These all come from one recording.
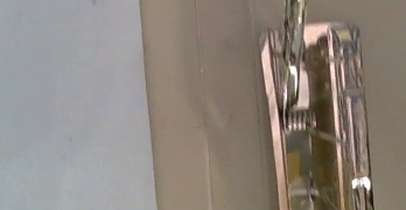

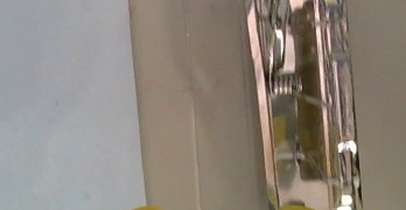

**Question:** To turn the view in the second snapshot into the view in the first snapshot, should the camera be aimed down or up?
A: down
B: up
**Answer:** B

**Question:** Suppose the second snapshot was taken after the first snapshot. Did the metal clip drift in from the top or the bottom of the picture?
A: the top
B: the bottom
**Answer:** B

